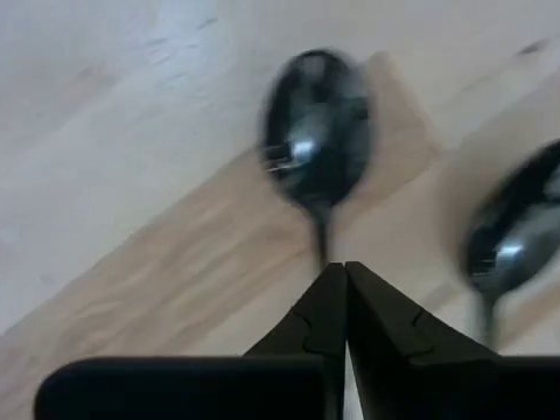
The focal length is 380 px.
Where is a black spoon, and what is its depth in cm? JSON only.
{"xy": [315, 146], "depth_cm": 12.1}
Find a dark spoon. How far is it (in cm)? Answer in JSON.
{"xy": [525, 221], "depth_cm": 13.4}
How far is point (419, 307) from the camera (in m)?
0.076
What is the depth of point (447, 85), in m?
0.142
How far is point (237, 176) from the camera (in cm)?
13.7
